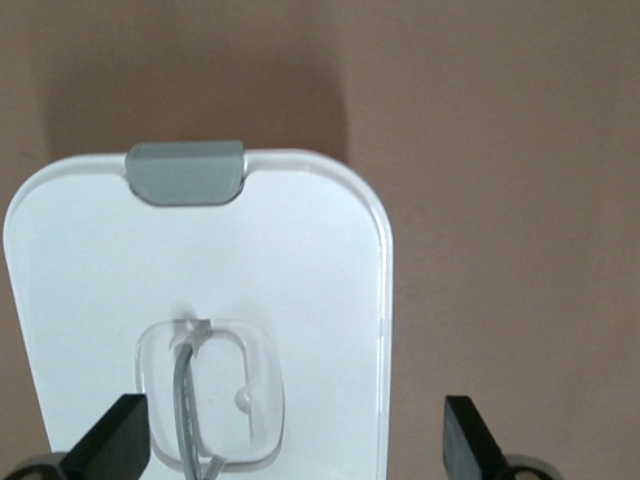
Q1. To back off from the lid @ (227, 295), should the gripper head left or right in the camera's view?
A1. right

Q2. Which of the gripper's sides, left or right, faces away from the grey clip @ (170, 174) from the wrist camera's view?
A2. right

